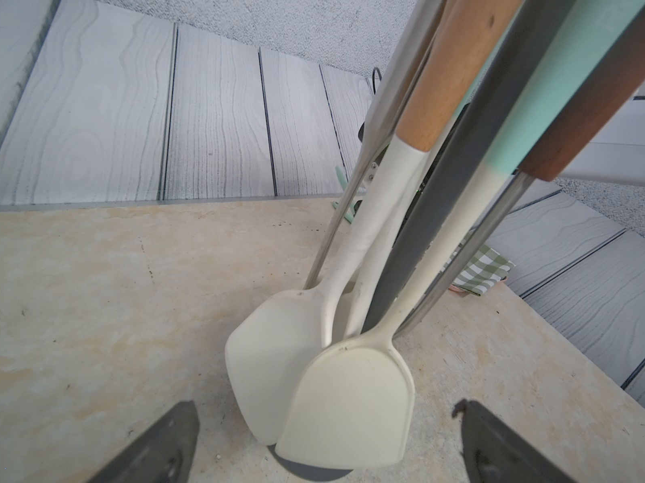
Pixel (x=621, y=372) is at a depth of 51.7 centimetres.
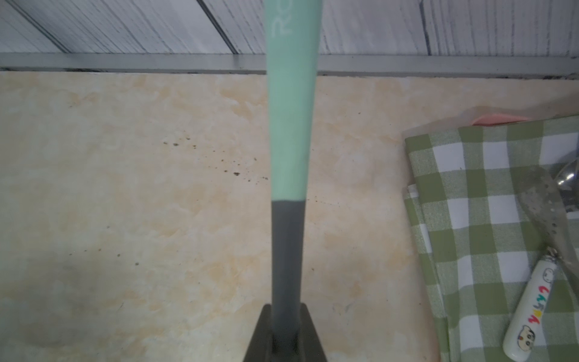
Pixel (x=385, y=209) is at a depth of 19.9 centimetres.
